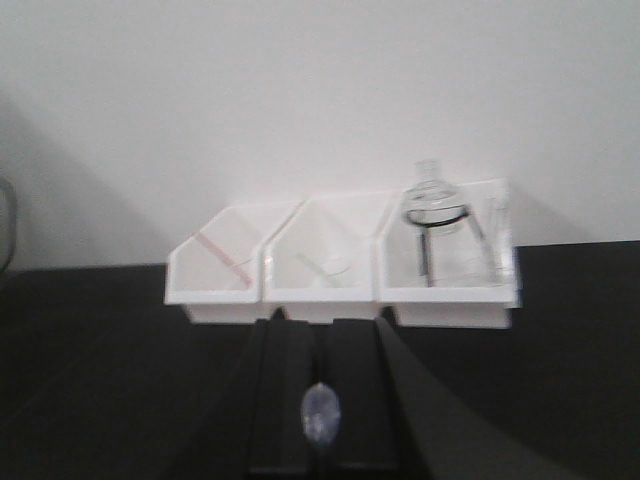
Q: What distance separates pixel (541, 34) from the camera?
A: 61.2 cm
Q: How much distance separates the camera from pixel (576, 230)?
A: 70.4 cm
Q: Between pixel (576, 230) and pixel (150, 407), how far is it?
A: 61.1 cm
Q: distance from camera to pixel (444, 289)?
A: 56.2 cm
